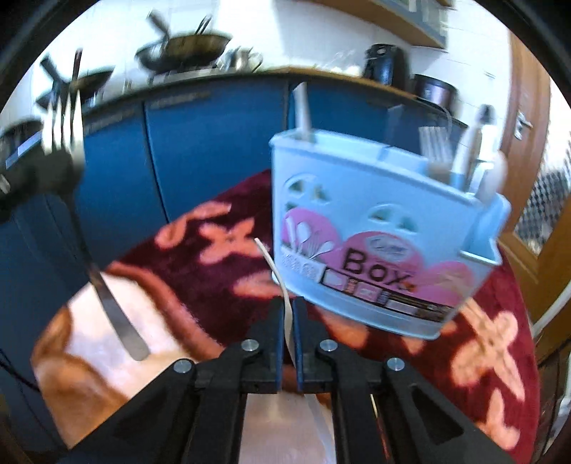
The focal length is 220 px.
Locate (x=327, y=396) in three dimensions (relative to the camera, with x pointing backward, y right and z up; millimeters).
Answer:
(-129, 29, -107)

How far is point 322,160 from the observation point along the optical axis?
0.131 metres

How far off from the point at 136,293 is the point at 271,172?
365mm

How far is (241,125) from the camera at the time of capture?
0.509 metres

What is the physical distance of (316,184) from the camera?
143 mm

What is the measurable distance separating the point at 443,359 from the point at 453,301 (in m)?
0.063

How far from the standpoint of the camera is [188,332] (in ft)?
0.539

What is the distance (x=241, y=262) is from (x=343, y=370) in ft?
0.628

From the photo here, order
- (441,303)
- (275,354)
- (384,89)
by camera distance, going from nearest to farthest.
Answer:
(275,354), (441,303), (384,89)

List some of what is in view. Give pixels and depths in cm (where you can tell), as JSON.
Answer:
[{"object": "white plastic fork", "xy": [277, 270]}, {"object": "box", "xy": [374, 242], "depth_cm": 14.1}, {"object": "red flowered rug", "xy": [213, 250], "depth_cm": 25.6}]

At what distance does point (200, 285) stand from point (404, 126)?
3.160 feet

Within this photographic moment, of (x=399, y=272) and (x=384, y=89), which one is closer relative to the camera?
(x=399, y=272)

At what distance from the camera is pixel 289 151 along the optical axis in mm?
140

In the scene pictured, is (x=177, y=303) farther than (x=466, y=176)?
Yes

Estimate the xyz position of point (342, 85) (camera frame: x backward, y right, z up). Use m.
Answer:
(-0.526, 0.175, 0.506)

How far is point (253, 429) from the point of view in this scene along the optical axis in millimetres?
110

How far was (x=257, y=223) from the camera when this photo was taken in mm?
305

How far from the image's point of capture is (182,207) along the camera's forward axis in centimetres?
58.1
